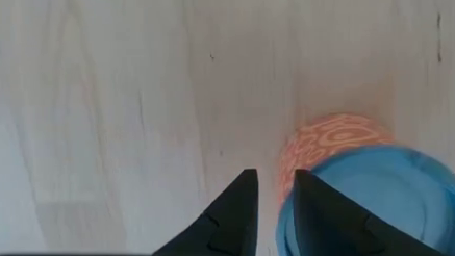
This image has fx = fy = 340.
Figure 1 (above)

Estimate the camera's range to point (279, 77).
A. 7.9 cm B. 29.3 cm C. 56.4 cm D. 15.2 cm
D
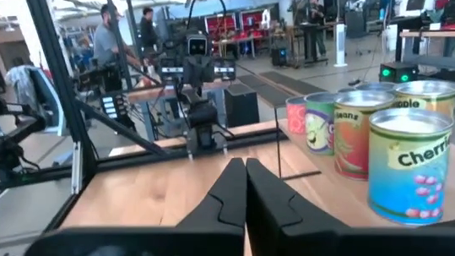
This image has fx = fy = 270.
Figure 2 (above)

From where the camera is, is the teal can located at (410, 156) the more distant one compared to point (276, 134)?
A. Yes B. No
B
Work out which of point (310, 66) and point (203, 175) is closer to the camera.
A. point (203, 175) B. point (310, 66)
A
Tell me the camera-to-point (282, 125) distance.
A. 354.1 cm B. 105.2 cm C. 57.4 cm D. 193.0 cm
C
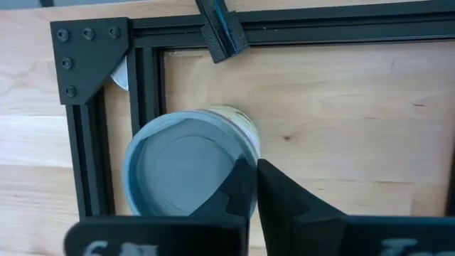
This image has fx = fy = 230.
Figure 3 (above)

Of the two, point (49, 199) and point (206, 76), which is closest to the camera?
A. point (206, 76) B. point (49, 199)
A
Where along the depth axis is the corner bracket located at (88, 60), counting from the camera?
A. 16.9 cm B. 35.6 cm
A
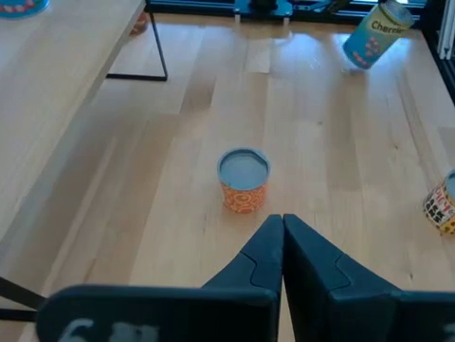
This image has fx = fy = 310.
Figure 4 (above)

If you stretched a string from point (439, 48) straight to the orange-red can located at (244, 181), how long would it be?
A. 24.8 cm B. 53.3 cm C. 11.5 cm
B
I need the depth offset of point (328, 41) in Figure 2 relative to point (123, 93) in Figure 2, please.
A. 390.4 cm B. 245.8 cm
A
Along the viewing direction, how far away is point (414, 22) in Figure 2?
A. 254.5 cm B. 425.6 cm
B
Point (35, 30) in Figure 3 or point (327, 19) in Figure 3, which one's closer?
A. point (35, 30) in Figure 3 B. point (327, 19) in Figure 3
B
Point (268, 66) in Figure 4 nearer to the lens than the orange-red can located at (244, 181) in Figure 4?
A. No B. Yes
A
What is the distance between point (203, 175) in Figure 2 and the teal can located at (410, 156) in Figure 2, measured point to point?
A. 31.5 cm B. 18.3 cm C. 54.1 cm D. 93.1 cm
C
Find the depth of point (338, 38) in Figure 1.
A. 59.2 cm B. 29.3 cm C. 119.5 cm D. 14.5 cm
D
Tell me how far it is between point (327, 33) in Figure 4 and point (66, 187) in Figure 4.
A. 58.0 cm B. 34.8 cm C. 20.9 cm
A
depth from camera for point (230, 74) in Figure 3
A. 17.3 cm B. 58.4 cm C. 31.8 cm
A
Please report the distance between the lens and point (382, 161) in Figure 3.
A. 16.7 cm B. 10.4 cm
A
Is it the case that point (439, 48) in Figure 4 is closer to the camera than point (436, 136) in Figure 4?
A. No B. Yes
A
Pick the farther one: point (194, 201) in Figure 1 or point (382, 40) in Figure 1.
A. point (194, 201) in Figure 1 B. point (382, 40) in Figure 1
A
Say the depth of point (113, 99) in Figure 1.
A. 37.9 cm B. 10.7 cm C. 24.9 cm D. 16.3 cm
D
